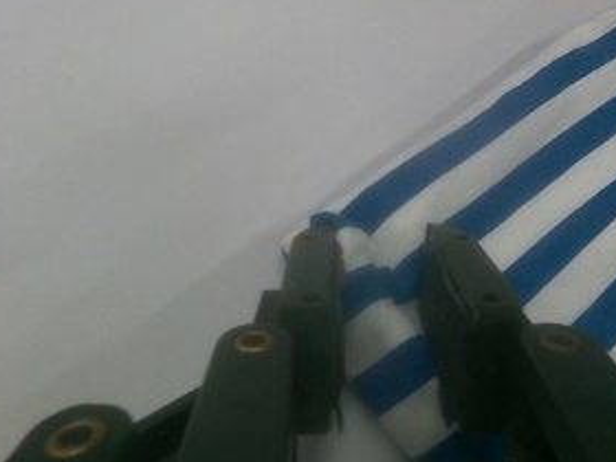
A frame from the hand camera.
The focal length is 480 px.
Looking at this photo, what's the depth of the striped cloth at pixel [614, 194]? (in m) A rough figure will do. around 0.12 metres
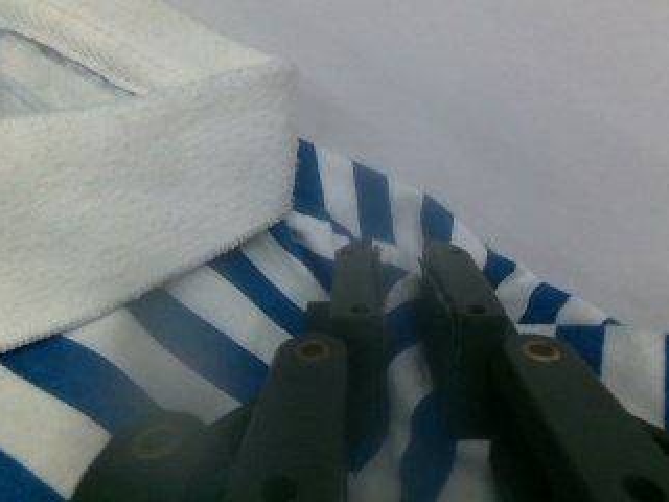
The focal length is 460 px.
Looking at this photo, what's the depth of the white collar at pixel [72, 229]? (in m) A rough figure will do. around 0.10 metres
